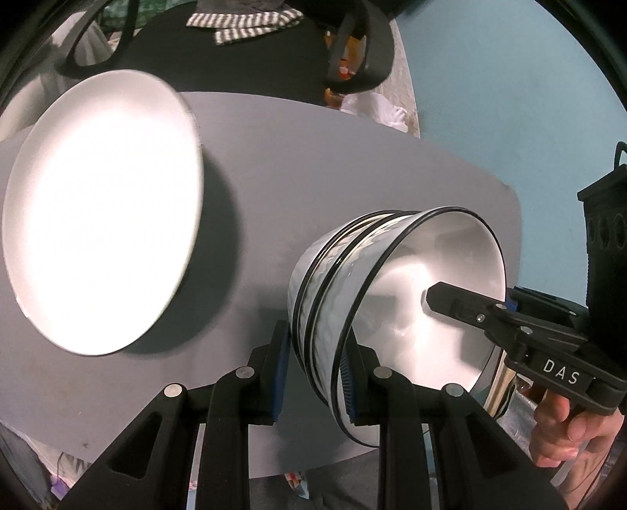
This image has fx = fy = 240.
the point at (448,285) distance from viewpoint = 12.0 centimeters
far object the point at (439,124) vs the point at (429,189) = the point at (439,124)
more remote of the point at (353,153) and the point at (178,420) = the point at (353,153)
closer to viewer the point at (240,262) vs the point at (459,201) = the point at (240,262)
